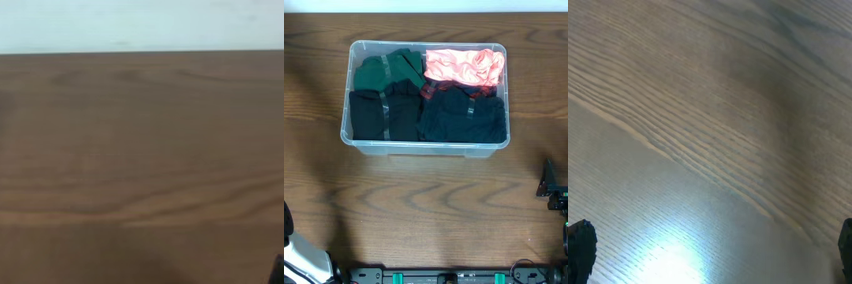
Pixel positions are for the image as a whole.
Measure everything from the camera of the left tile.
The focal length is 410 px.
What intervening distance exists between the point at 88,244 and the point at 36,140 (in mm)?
148

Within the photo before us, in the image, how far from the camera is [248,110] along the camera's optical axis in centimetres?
50.7

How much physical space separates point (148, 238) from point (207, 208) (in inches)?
2.51

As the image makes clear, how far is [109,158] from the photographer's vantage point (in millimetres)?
406

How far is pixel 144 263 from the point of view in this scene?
30.7cm

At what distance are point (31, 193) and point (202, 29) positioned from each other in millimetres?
394

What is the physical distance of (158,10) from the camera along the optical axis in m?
0.60

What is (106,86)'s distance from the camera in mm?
528

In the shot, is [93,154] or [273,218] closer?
[273,218]

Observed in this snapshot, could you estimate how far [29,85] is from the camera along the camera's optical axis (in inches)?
20.28

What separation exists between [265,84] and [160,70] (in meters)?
0.14

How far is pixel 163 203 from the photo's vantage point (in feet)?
1.19

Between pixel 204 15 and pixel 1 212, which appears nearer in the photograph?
pixel 1 212

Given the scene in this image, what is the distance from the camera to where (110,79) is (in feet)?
1.79

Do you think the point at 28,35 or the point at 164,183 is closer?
the point at 164,183

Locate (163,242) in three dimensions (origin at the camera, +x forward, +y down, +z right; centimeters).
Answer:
(32.6, 7.8, 1.5)

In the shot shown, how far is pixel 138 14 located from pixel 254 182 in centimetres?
31.6

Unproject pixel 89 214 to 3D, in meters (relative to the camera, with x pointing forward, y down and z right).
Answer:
(0.341, 0.061, -0.045)

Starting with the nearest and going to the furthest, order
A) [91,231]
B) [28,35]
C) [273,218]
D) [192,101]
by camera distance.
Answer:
[91,231] < [273,218] < [192,101] < [28,35]

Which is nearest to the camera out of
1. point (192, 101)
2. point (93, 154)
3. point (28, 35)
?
point (93, 154)

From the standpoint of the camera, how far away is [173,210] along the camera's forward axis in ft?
1.17

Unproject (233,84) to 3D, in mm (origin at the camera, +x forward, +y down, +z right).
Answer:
(560, -75, 115)

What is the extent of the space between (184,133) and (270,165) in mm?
90
